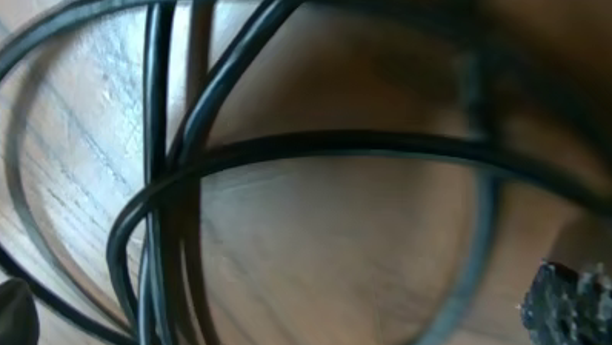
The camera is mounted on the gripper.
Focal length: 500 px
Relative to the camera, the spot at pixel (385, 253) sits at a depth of 4.6 inches.
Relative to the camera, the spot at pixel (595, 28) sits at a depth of 3.2 inches.
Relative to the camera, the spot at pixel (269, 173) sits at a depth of 4.4 inches.
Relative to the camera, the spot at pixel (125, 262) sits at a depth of 5.5 inches.
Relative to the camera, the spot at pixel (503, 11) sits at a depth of 3.3 inches.
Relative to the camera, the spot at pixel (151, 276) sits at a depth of 5.3 inches.
